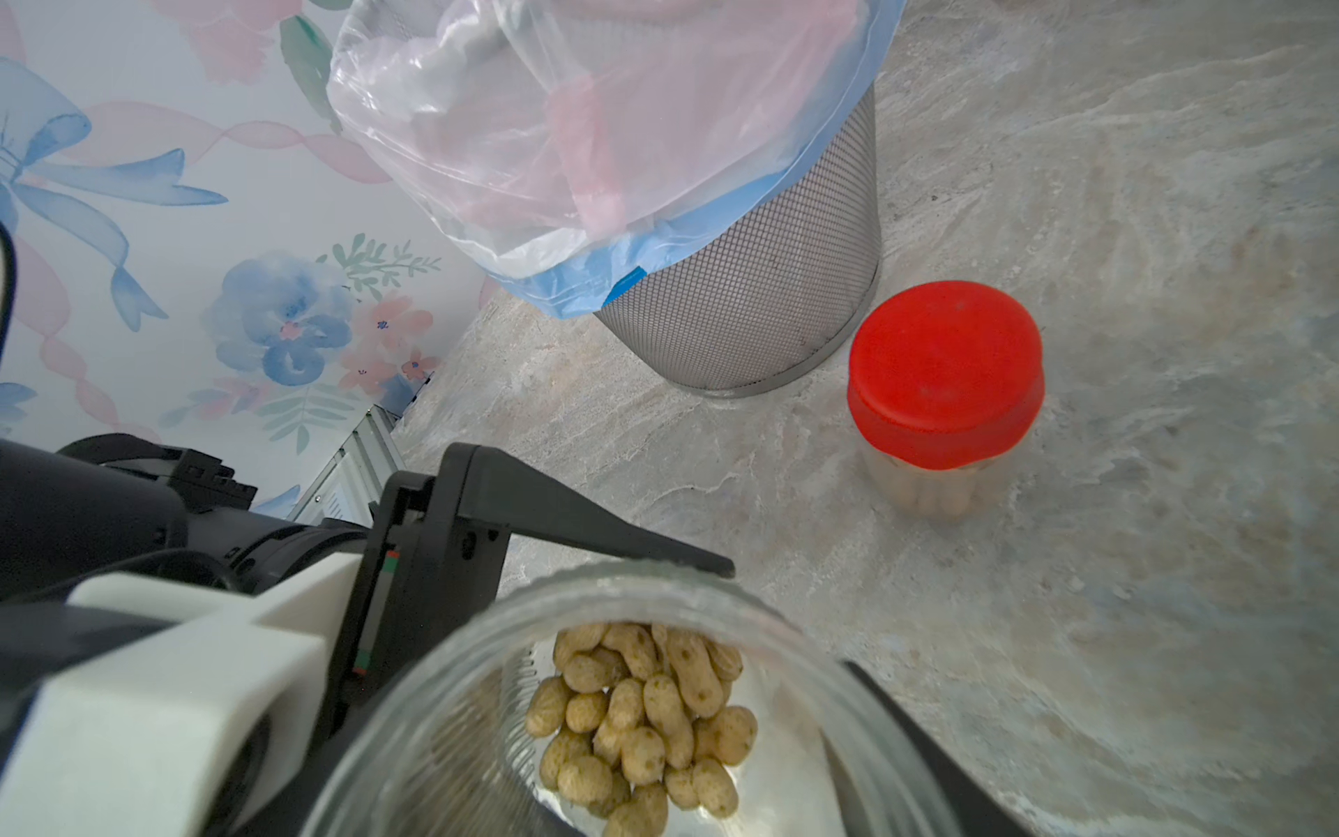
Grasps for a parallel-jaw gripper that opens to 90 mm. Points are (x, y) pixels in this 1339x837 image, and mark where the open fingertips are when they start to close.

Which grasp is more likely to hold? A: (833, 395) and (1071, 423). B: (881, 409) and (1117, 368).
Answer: A

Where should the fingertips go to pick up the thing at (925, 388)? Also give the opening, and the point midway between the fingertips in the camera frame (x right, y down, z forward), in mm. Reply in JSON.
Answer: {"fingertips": [[832, 395], [1073, 394]], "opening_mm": 90, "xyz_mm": [134, -10, 210]}

